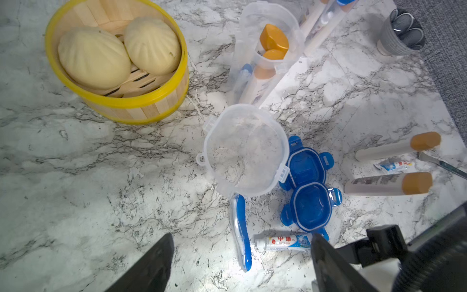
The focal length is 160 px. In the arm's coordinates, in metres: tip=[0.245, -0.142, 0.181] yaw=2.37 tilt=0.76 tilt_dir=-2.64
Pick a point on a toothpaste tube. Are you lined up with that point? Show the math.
Toothpaste tube: at (282, 241)
Spot straight below the gripper: (209, 211)
Offset right in the picture: about 0.122 m
Offset up in the picture: about -0.046 m
Picture right, in the arm's axes = (cos(yaw), sin(yaw)) = (cos(2.37), sin(2.37)) = (-0.717, 0.697)
Picture up, in the arm's axes = (-sin(yaw), cos(yaw)) = (-0.697, -0.717)
Move = offset right * picture right + offset up * picture up = 0.122 * (-0.717, 0.697) + (-0.046) * (-0.697, -0.717) = (-0.055, 0.118) m
New position = tip + move = (0.245, -0.142) + (-0.055, 0.118) = (0.190, -0.024) m
Length of the move = sqrt((-0.055)^2 + 0.118^2) = 0.130 m
Lined up (within 0.02 m)? 0.130 >= 0.02, so no
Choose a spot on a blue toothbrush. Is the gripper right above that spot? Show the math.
Blue toothbrush: at (241, 232)
Spot straight below the gripper: (209, 211)
Offset right in the picture: about 0.046 m
Offset up in the picture: about -0.027 m
Picture right, in the arm's axes = (cos(yaw), sin(yaw)) = (cos(2.37), sin(2.37)) = (-0.717, 0.697)
Picture up, in the arm's axes = (-sin(yaw), cos(yaw)) = (-0.697, -0.717)
Move = offset right * picture right + offset up * picture up = 0.046 * (-0.717, 0.697) + (-0.027) * (-0.697, -0.717) = (-0.014, 0.051) m
New position = tip + move = (0.245, -0.142) + (-0.014, 0.051) = (0.231, -0.091) m
Length of the move = sqrt((-0.014)^2 + 0.051^2) = 0.053 m
Lined up (within 0.02 m)? 0.053 >= 0.02, so no
